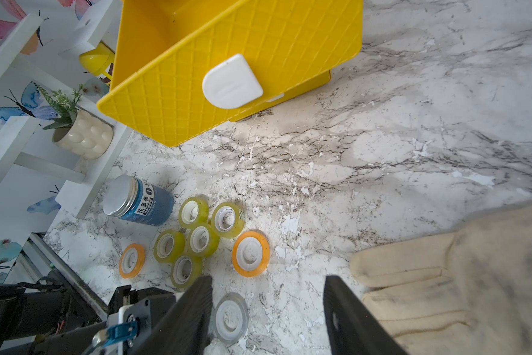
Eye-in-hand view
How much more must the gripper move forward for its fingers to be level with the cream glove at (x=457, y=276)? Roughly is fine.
About 6 centimeters, forward only.

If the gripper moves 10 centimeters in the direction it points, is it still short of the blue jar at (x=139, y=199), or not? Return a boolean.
True

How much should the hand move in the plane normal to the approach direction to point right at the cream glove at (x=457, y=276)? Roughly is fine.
The sideways and vertical offset from the gripper's axis to the cream glove at (x=457, y=276) is 18 centimeters to the right and 7 centimeters down.

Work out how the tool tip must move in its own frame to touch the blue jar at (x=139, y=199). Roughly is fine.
The fingertips will meet the blue jar at (x=139, y=199) after a gripper-frame move of 19 centimeters to the left, 9 centimeters down and 20 centimeters forward.

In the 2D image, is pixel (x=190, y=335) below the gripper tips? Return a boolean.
True.

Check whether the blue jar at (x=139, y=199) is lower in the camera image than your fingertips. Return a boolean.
False.

